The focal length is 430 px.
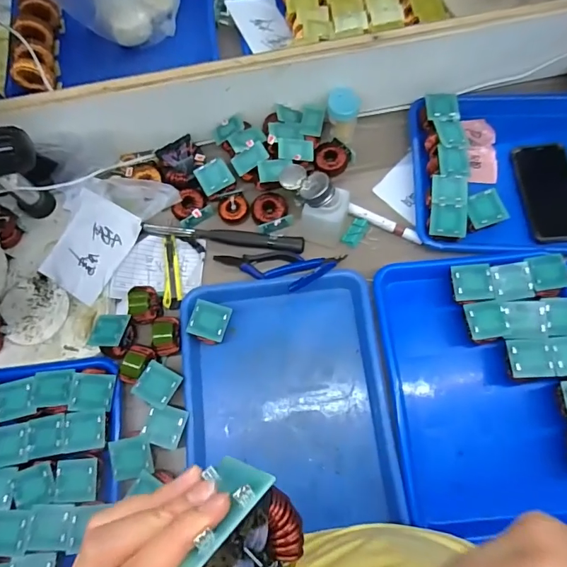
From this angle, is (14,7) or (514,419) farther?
(14,7)

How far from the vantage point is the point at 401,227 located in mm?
603

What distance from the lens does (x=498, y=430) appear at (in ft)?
1.739

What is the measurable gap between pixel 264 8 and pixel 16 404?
720 mm

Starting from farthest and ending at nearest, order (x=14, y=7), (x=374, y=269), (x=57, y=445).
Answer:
(x=14, y=7), (x=374, y=269), (x=57, y=445)

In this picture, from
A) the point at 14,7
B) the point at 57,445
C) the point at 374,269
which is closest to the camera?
the point at 57,445

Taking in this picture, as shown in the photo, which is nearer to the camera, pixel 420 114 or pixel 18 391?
pixel 18 391

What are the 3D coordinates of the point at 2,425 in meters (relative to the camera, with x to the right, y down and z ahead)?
(-0.339, 0.171, 0.515)

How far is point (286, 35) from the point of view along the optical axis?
0.743 metres

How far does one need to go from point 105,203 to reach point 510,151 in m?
0.600

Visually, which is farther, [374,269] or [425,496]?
[374,269]

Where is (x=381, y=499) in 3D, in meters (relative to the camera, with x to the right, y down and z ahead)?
(0.115, 0.253, 0.500)

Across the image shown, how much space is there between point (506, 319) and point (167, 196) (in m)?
0.469

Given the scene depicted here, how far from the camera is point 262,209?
0.611 metres

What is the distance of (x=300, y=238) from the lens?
0.607 m

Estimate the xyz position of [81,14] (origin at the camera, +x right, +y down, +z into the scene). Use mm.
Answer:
(-315, -420, 667)

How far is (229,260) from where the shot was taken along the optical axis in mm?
618

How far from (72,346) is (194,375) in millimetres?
167

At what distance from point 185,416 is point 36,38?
0.620 m

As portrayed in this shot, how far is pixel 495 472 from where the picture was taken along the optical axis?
0.515m

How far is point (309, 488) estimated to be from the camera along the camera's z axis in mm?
517

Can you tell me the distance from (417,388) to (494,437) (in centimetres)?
10.9

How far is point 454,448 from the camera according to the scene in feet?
1.703
